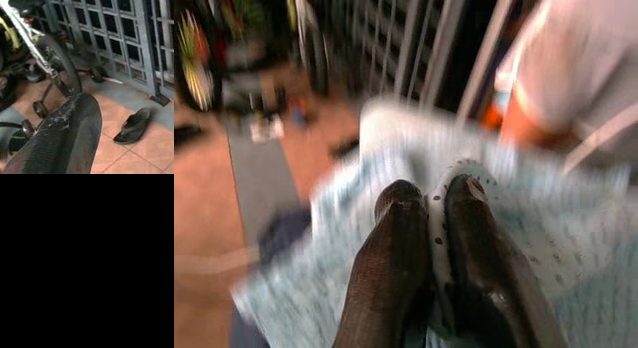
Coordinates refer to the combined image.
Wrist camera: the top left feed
Point column 20, row 26 vs point column 172, row 151: how much deeper into the scene is the first (metres)? Digits only.
0.52
Is point column 100, row 10 nearer to the point the photo was taken from than point column 9, row 9? Reply YES or NO.
YES
how far away is point column 147, row 90 from the camera in this shot
Measure in metres. Digits only.
1.39
How far is point column 75, row 125 from me, looking through this camera (metres)? Digits only.
0.08
Range to point column 124, row 142 (metres)? Digits only.
1.20
Point column 75, row 125 is how far from point column 147, row 90 (metres)? Digits only.
1.34
